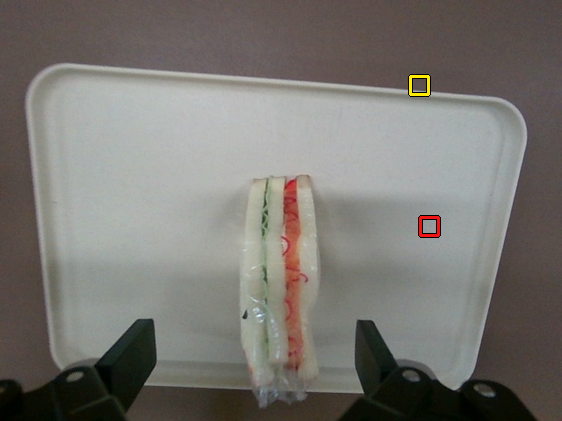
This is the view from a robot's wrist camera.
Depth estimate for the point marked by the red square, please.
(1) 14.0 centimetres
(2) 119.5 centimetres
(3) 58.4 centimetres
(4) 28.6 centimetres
(4)
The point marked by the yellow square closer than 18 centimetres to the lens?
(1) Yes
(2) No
(2)
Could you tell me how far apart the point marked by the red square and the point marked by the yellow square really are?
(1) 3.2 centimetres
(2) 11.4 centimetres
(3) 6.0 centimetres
(2)
